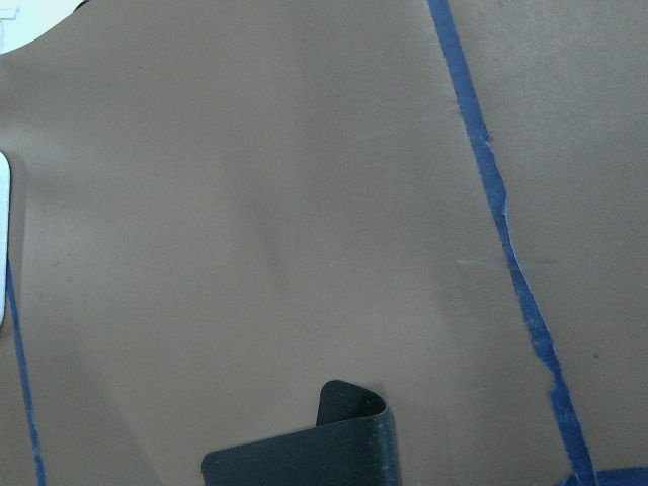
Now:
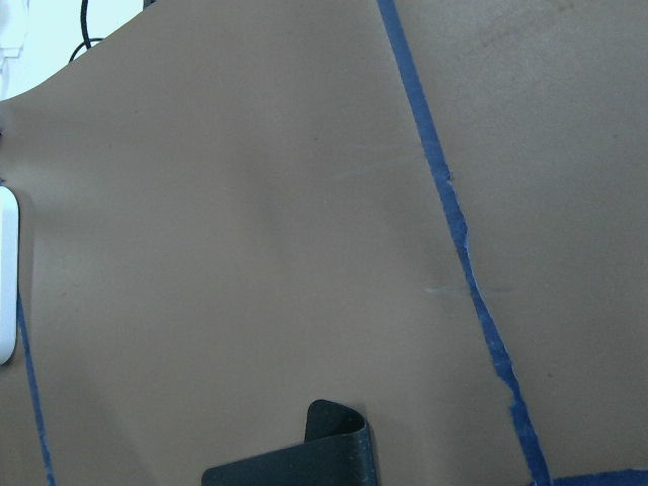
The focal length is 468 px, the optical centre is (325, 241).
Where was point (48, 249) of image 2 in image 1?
[40, 216]
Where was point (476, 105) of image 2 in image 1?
[520, 57]
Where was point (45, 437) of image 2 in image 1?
[33, 417]
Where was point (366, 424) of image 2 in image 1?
[386, 407]
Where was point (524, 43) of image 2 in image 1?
out of view
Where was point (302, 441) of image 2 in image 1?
[314, 425]
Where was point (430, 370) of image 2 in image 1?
[460, 349]
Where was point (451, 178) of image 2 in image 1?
[489, 138]
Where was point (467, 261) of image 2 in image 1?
[505, 230]
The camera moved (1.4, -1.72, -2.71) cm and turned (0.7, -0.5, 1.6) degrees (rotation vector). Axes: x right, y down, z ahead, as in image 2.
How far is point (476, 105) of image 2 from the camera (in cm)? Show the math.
In image 1: (520, 57)
Lens distortion: small
With the camera's turn undone = (520, 57) rotated by (-0.7, 0.5, -1.6) degrees = (519, 58)
Disparity in y = 58 − 105 = -47 px
Pixels from centre = 58 − 241 = -183 px
Depth = (focal length × move down − pixels from centre × move ahead) / disparity = (468 × (-1.72) − (-183) × (-2.71)) / (-47) = (-804.96 − 495.93) / (-47) = -1300.89 / (-47) = 27.7 cm
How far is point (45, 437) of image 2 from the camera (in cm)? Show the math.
In image 1: (33, 417)
Lens distortion: small
With the camera's turn undone = (33, 417) rotated by (-0.7, 0.5, -1.6) degrees = (42, 431)
Disparity in y = 431 − 437 = -6 px, too small to triangulate
Depth by eye ≈ 42.0 cm
